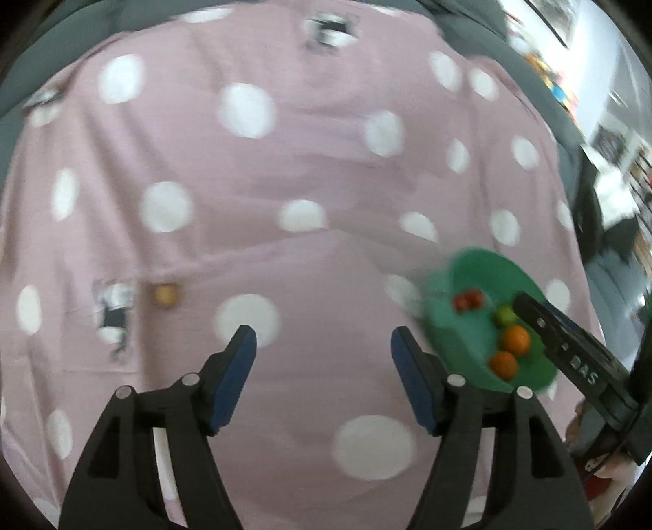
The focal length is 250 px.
[request] Is the spot at pixel (513, 134) or the small yellow fruit at (165, 294) the nearer one?
[reply] the small yellow fruit at (165, 294)
[request] Which one is farther, camera-wise: the spot at pixel (296, 420) or the bowl at (481, 269)?
[reply] the bowl at (481, 269)
[request] Need depth of the spot at pixel (296, 69) from the camera.
[reply] 9.1 in
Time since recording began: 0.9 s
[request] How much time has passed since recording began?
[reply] 0.9 seconds
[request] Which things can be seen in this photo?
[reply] A pink cloth with white dots, a green bowl holding small red, green and orange items, a small tan round item, and black gripper parts with blue pads.
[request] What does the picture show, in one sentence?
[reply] Black grippers reach over a pink polka-dot cloth, with a green bowl of small colourful fruit-like items on the right.
[request] What is the true 3D distance from the spot at pixel (430, 358) to the bowl at (481, 269)?
[reply] 10.8 in
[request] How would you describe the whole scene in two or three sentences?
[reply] A pink cloth with large white dots is spread over a dark grey-green surface that looks like a sofa. A green bowl with small round items sits on the right, and one small tan item lies on the cloth to the left. Black gripper fingers with blue pads reach in from the bottom, and part of a room shows at the upper right.
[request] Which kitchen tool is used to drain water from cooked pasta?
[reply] A colander
